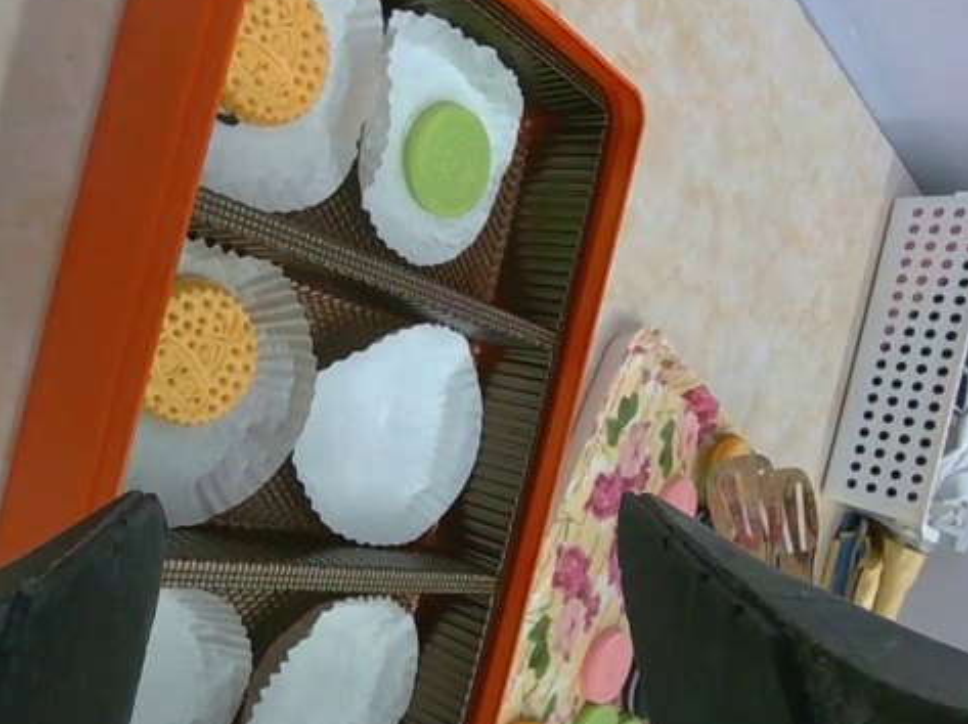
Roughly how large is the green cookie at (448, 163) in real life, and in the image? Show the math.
Actual span ≈ 4.6 cm
Opposite edges: (448, 101), (448, 217)
Span in pixels = 217 - 101 = 116 px
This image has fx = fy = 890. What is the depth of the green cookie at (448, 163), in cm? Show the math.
Depth = focal length × actual span / span in pixels = 890 × 4.6 / 116 = 35.3 cm
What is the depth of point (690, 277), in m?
0.537
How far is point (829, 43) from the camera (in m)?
0.626
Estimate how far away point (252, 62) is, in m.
0.283
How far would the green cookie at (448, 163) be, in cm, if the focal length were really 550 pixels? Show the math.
Depth = focal length × actual span / span in pixels = 550 × 4.6 / 116 = 21.8 cm
